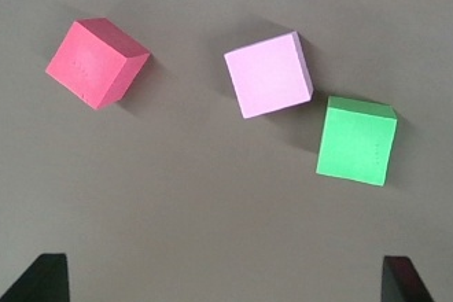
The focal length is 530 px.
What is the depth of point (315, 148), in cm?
53.2
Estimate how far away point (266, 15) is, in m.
0.518
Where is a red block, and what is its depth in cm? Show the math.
Location: (96, 62)
Opposite edges: (73, 93), (120, 28)
Apparent size = √((120 - 73)² + (93 - 28)²) = 80 px
Real size ≈ 7.9 cm
Distance from the camera = focal length × real size / apparent size = 530 × 7.9 / 80 = 52.3 cm
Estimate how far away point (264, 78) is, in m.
0.466
